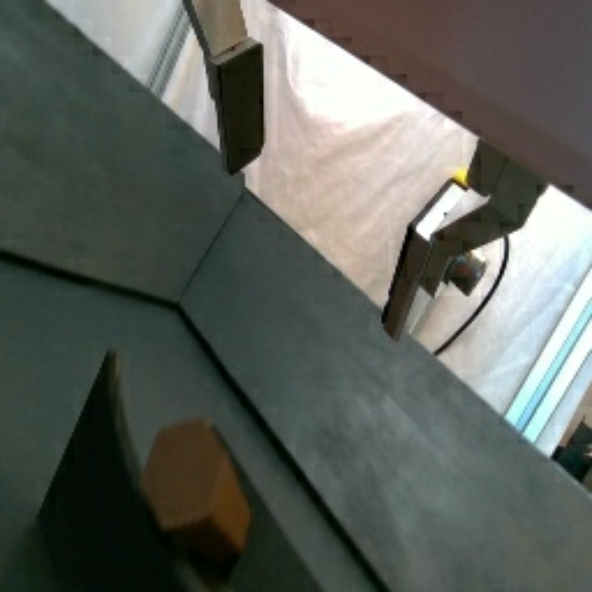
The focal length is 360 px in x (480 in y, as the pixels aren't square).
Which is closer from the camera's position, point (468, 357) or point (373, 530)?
point (373, 530)

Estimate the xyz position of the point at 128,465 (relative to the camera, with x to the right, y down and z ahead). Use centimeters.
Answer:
(-6.7, 5.2, 14.9)

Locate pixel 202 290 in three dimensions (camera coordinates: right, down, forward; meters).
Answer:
(-0.115, -0.008, 0.482)

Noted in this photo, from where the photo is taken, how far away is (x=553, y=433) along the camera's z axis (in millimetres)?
436

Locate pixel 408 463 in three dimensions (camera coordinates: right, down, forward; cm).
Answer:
(11.9, 12.3, 35.9)

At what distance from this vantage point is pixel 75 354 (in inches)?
11.12

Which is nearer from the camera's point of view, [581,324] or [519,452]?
[519,452]

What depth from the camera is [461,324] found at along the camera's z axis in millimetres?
517

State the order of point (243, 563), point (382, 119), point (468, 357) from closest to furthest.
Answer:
point (243, 563) < point (468, 357) < point (382, 119)

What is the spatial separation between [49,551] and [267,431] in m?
0.23

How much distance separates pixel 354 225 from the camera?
607mm

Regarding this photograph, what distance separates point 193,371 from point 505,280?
42.5cm

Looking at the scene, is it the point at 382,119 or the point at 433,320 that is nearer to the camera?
the point at 433,320

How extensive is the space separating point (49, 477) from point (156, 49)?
0.92 metres

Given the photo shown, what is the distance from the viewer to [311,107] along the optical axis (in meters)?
0.69

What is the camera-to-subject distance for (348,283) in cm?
50.1

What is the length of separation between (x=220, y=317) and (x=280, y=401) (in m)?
0.12

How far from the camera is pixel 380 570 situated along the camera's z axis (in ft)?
1.01

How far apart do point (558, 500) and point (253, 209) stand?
1.530ft

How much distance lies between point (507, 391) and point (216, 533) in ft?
1.48

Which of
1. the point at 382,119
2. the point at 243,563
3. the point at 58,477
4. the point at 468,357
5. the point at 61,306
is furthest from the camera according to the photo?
the point at 382,119

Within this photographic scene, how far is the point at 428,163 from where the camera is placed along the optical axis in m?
0.57

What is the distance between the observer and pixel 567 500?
343mm
